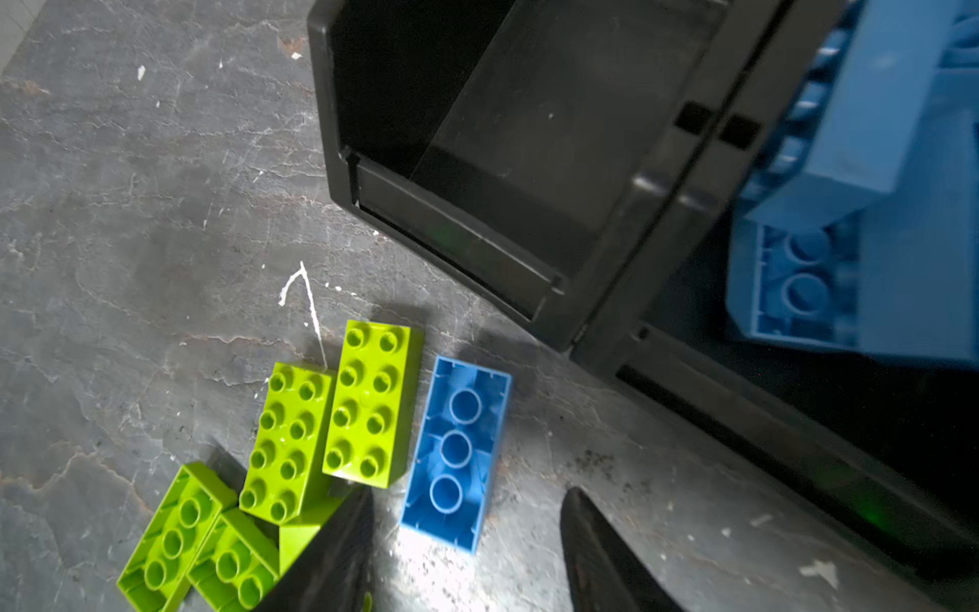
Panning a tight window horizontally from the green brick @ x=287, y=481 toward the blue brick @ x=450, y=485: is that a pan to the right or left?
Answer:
right
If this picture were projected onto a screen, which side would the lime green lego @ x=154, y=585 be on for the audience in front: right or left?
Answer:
left
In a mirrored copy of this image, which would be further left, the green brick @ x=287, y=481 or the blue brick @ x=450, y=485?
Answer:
the blue brick
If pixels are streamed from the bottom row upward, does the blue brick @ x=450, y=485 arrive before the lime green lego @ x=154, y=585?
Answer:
no
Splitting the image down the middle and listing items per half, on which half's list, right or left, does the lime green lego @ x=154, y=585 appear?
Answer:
left
